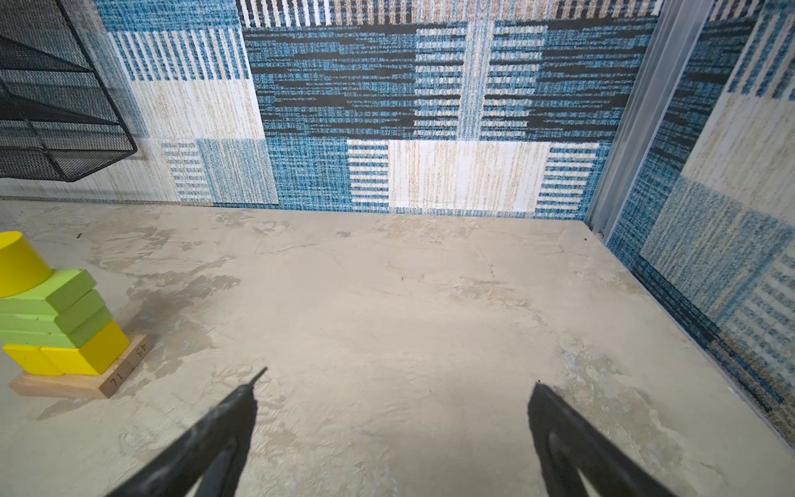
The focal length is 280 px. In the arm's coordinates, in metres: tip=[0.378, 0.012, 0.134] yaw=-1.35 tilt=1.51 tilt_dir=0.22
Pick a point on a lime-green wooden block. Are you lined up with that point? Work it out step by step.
Lime-green wooden block: pixel (62, 340)
Where the gripper would land, going straight down: below the picture
Error right in the picture ≈ -0.237 m
Error up in the picture ≈ 0.089 m
Picture right, in the arm's axes = (cos(yaw), sin(yaw)) = (cos(-1.35), sin(-1.35)) = (0.219, -0.976)
Picture up, in the arm's axes = (-sin(yaw), cos(yaw)) = (0.976, 0.219)
Move = error right * picture right + error up * picture up = -0.237 * (0.219, -0.976) + 0.089 * (0.976, 0.219) = (0.035, 0.251) m
Target = tip + move = (0.378, 0.012) + (0.035, 0.251) = (0.413, 0.263) m
Distance to move = sqrt(0.035^2 + 0.251^2) = 0.253 m
Lined up (within 0.02 m)? 0.253 >= 0.02, so no
